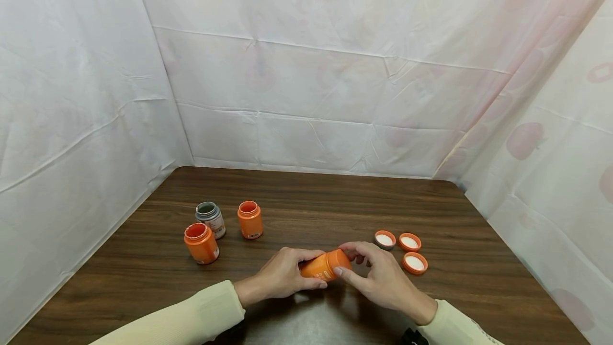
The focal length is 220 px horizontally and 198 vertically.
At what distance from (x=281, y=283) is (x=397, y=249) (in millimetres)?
324

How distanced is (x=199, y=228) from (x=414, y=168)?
69.1 cm

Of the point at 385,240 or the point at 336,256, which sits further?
the point at 385,240

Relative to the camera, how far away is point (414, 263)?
1.631 ft

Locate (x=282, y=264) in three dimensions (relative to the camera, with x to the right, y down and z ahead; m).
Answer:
(-0.044, 0.176, 0.382)

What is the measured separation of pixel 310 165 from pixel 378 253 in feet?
1.51

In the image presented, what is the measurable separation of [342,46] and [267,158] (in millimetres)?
429

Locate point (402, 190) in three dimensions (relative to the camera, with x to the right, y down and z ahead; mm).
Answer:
(310, 69, 735)

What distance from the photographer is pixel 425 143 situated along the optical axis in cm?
71.5

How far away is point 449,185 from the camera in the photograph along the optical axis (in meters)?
0.78

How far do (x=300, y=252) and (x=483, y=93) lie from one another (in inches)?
26.63

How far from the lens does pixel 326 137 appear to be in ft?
2.32

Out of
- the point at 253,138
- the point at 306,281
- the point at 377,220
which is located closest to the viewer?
the point at 306,281

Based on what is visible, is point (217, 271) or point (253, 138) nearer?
point (217, 271)

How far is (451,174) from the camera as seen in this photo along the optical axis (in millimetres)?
768

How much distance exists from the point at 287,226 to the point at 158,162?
0.47 metres

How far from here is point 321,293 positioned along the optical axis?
0.45m

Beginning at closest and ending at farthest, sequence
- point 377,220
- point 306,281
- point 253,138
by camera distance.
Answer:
point 306,281 < point 377,220 < point 253,138

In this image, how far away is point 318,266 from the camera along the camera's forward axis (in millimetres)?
418

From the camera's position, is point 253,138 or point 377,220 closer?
point 377,220

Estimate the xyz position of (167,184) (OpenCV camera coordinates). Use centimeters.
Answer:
(-45.4, 4.5, 71.7)

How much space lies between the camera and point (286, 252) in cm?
40.1

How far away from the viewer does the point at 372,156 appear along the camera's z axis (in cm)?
74.3
